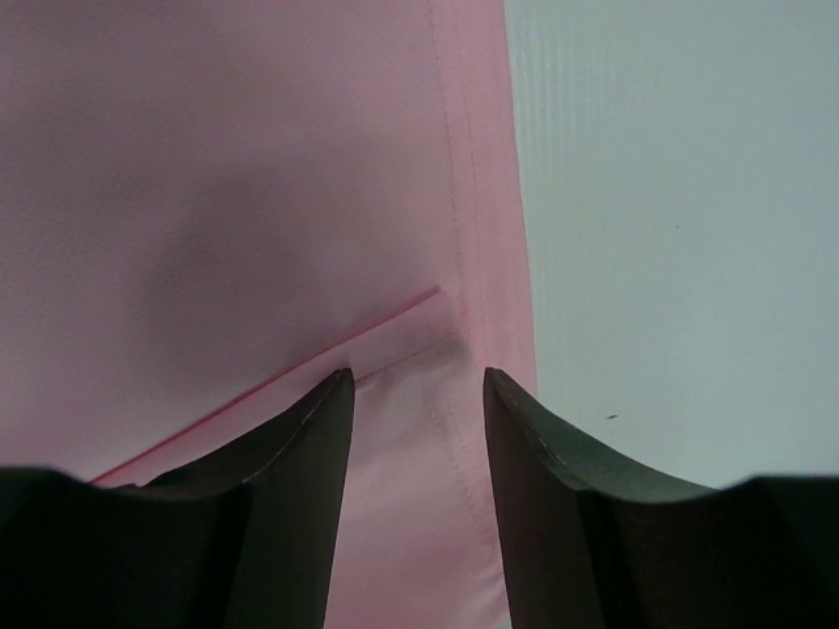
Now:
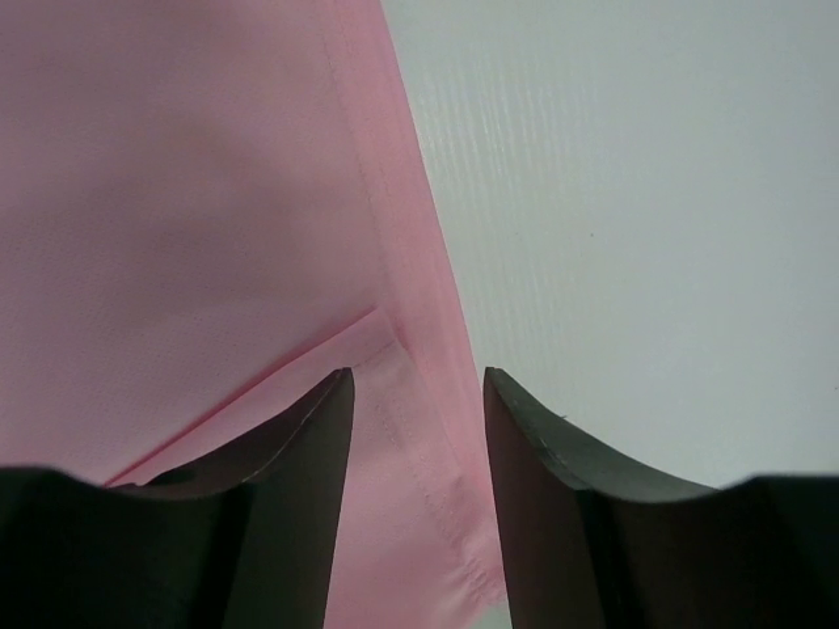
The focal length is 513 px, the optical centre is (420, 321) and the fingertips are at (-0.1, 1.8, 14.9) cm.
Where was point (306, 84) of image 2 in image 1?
[399, 22]
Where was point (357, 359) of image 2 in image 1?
[414, 344]
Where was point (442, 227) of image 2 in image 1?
[524, 205]
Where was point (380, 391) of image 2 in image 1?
[433, 379]
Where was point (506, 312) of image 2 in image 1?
[576, 305]
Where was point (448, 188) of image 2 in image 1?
[537, 161]
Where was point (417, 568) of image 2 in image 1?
[450, 561]
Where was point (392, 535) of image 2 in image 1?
[427, 527]
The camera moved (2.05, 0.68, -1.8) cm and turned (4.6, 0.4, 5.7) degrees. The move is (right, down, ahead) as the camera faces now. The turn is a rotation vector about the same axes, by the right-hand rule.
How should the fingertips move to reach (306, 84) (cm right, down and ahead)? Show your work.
In image 1: (399, 22)
Lens distortion: small
Without the rotation = (399, 22) rotated by (-4.6, -0.4, -5.7) degrees = (370, 78)
Shift in x = 370 - 306 = 64 px
Pixels from centre = 370 - 420 = -50 px
Depth = (focal length * move right - pixels from centre * move ahead) / shift = (513 * 2.05 - (-50) * (-1.8)) / 64 = (1051.65 - 90) / 64 = 961.65 / 64 = 15.0 cm
Right of the camera = (x - centre x) * depth / focal length = (306 - 420) * 15.0 / 513 = -3.3 cm
Down from the camera = (y - centre y) * depth / focal length = (84 - 321) * 15.0 / 513 = -6.9 cm
From the fingertips = (right, down, depth) - fingertips = (-3.3, -6.9, 15.0) - (-0.1, 1.8, 14.9) = (-3.2, -8.7, 0.1) cm
Is that point where the fingertips would close? no
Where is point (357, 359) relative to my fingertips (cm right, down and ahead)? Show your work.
In image 1: (414, 344)
Lens distortion: small
Without the rotation = (414, 344) rotated by (-4.6, -0.4, -5.7) degrees = (415, 386)
Shift in x = 415 - 357 = 58 px
Pixels from centre = 415 - 420 = -5 px
Depth = (focal length * move right - pixels from centre * move ahead) / shift = (513 * 2.05 - (-5) * (-1.8)) / 58 = (1051.65 - 9) / 58 = 1042.65 / 58 = 18.0 cm
Right of the camera = (x - centre x) * depth / focal length = (357 - 420) * 18.0 / 513 = -2.2 cm
Down from the camera = (y - centre y) * depth / focal length = (359 - 321) * 18.0 / 513 = 1.3 cm
From the fingertips = (right, down, depth) - fingertips = (-2.2, 1.3, 18.0) - (-0.1, 1.8, 14.9) = (-2.1, -0.5, 3.1) cm
Is that point where the fingertips would close? no
